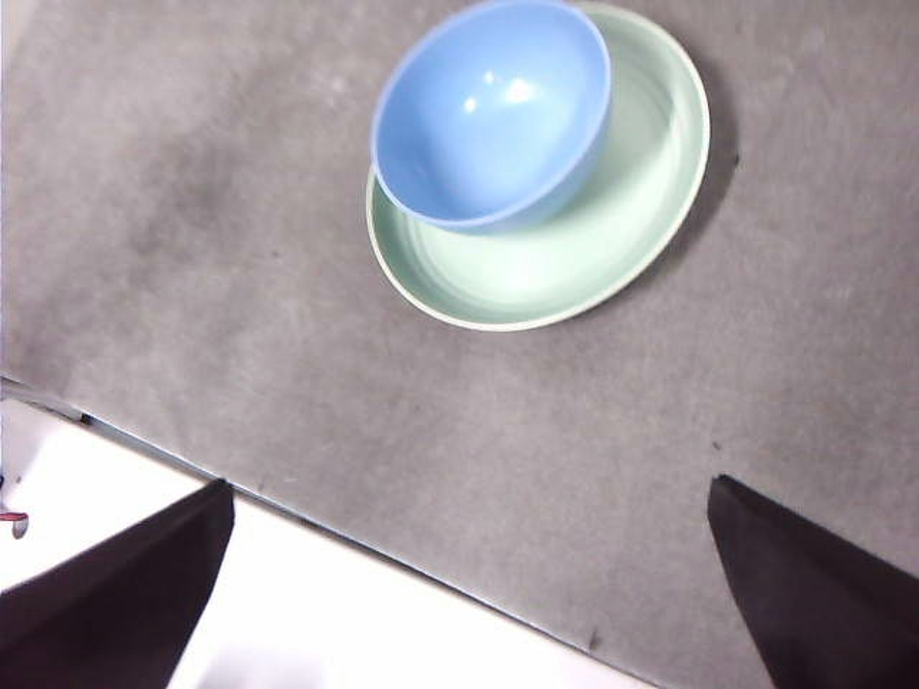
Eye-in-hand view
sideways + vertical offset from gripper axis to the bowl at column 488, row 108
1) right by 0.4 inches, down by 2.4 inches
2) right by 0.4 inches, up by 2.4 inches
2) right by 0.4 inches, up by 2.4 inches
How far back from the lens is the bowl at column 488, row 108?
1) 55.2 inches
2) 8.4 inches
3) 15.8 inches
4) 29.5 inches
3) 15.8 inches
